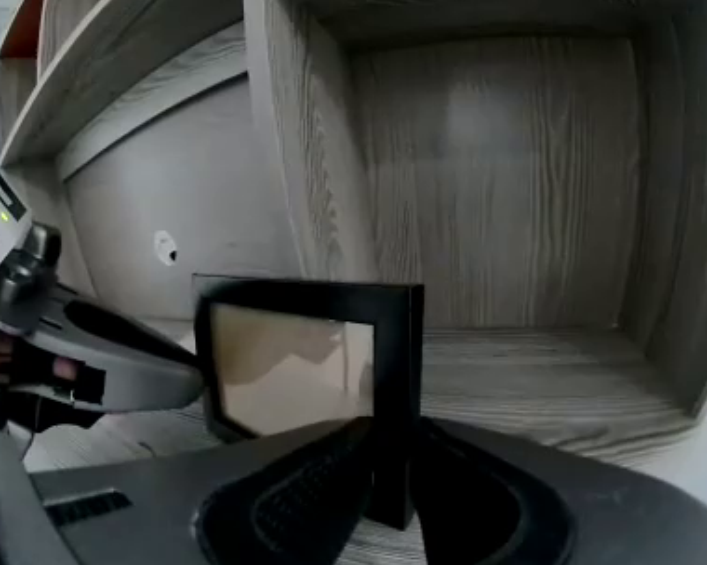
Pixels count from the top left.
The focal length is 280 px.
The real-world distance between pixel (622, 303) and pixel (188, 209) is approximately 49.4 centimeters.
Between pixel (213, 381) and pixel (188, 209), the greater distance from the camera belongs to pixel (188, 209).
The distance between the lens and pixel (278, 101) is 11.8 centimeters.
